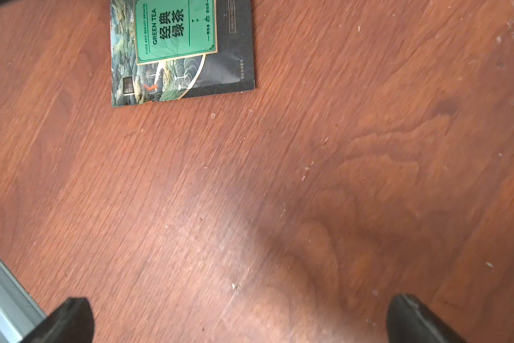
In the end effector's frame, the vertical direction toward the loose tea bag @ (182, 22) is up.
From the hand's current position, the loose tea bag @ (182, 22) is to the left.
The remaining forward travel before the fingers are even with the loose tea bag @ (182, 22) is 129 mm.
